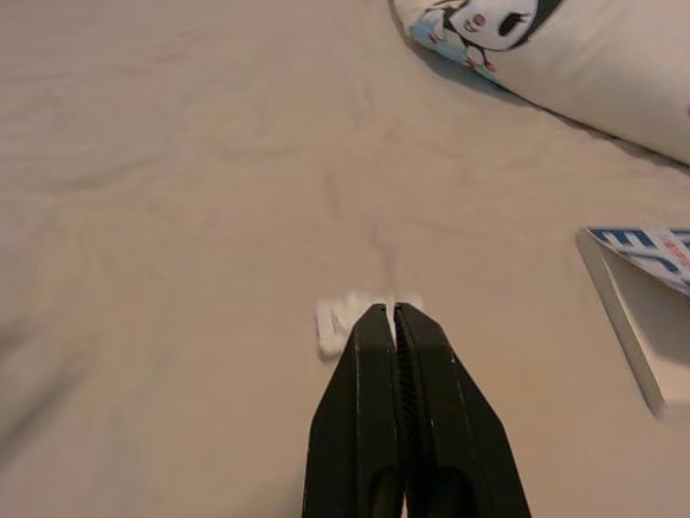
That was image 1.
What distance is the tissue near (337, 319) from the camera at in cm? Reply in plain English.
Around 29.4 cm.
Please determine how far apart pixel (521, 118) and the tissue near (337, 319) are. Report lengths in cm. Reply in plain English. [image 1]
Looks like 29.2 cm.
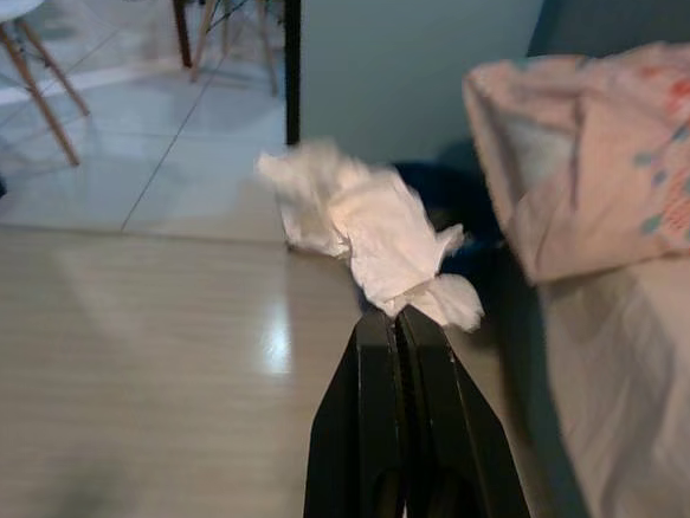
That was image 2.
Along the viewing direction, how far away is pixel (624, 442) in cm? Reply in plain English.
The depth is 51.8 cm.
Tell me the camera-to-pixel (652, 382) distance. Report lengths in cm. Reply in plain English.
51.6 cm.
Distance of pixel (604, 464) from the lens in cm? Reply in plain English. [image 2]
Maybe 53.4 cm.
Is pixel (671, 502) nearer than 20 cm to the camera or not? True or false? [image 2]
False
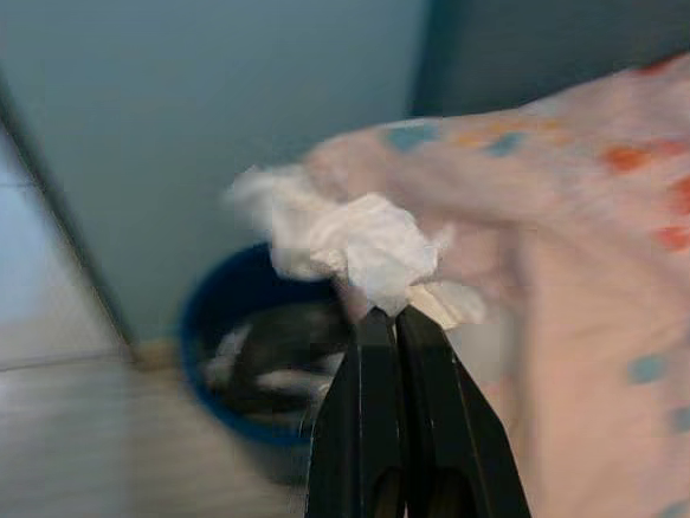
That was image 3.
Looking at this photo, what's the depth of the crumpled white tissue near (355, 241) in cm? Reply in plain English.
I'd say 11.6 cm.
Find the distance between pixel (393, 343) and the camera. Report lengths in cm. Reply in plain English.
The depth is 8.8 cm.
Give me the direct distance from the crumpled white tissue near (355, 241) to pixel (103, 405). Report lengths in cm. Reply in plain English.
~86.9 cm
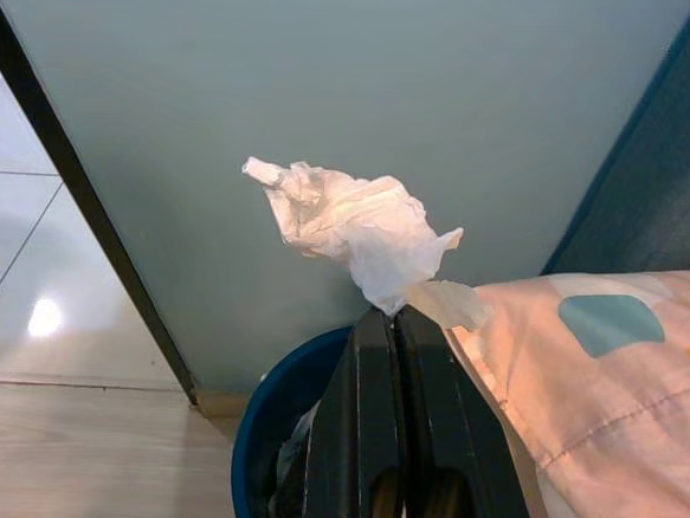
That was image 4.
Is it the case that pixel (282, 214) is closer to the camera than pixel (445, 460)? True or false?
False
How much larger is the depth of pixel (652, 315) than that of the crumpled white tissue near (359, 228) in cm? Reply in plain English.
Something like 13.1 cm.
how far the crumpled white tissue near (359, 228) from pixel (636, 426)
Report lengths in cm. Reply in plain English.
Close to 18.5 cm.
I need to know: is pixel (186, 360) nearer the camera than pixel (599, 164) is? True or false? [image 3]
False
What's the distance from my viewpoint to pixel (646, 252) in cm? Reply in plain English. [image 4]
About 33.8 cm.
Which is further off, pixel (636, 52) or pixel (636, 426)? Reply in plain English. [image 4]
That's pixel (636, 52).
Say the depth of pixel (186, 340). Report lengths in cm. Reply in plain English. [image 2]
Its depth is about 100.3 cm.
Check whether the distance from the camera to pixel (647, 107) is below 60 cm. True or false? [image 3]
True
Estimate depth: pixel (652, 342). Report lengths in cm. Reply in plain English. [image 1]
28.0 cm from the camera.
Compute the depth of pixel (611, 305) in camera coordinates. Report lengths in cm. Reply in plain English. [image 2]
It's 59.3 cm away.
